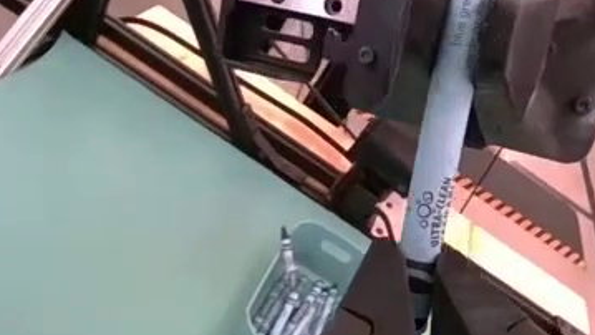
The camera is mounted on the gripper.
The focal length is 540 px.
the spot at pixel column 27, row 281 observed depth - 43.8 cm
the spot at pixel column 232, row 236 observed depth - 56.2 cm
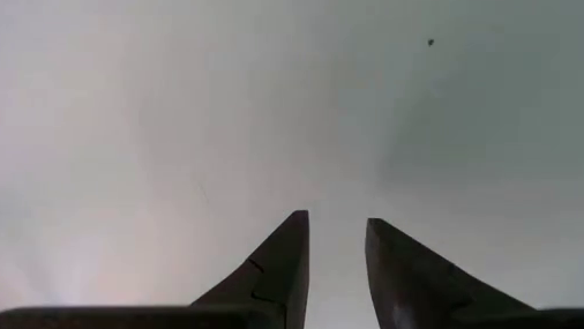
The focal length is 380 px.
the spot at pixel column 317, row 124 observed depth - 11.7 cm
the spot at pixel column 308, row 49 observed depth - 10.6 cm
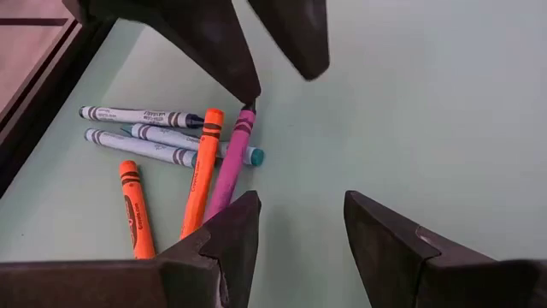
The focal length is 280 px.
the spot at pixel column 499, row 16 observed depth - 14.3 cm
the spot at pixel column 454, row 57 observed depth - 13.9 cm
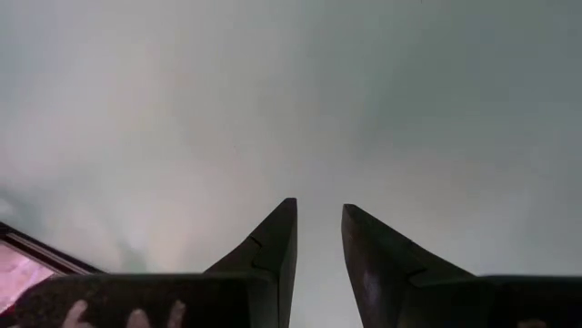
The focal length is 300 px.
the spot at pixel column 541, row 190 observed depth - 10.1 cm
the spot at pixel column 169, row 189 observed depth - 20.0 cm
